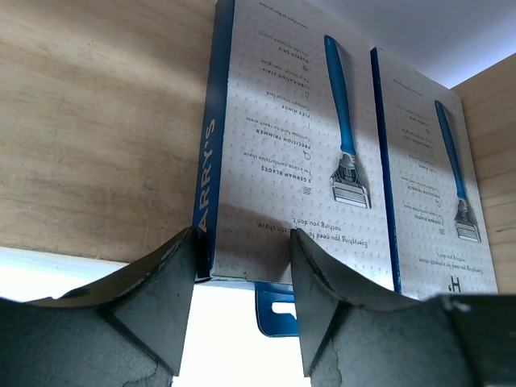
By how much should the gripper move forward to bring its tips level with the blue razor near column 350, row 191? Roughly is fine. Answer: I'd say 4 cm.
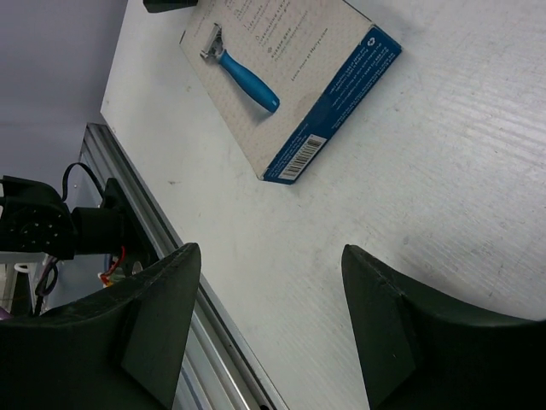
By how much should the gripper move forward to bring its tips level with the blue razor? Roughly is fine. Answer: I'd say 13 cm.
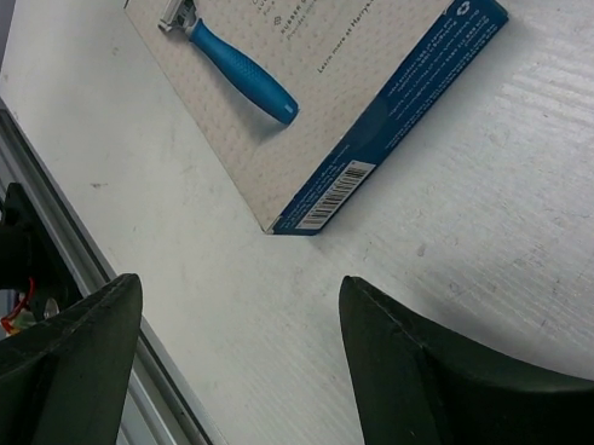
By how much should the gripper move forward to bring its tips level with the blue razor? Roughly is fine. Answer: I'd say 9 cm.
